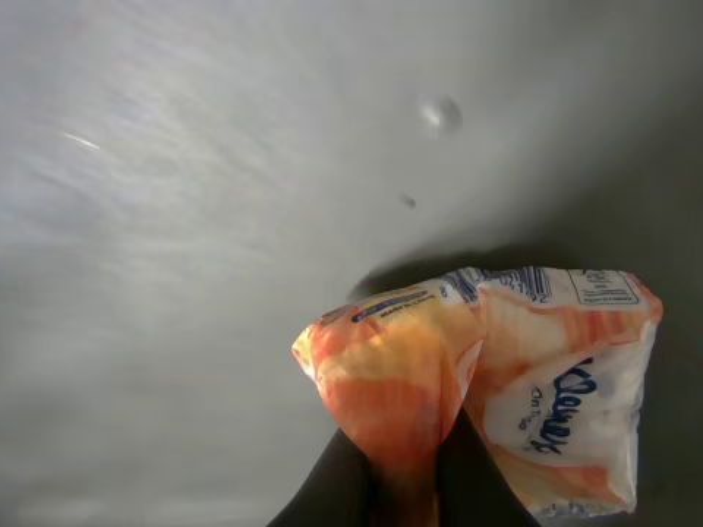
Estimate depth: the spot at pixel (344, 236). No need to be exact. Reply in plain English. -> Maybe 10 centimeters.
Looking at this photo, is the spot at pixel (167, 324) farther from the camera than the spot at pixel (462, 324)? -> yes
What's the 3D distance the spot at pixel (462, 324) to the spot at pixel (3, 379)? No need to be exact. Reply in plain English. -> Straight line: 10 centimeters.
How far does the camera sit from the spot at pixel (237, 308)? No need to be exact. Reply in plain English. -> It's 11 centimeters away.
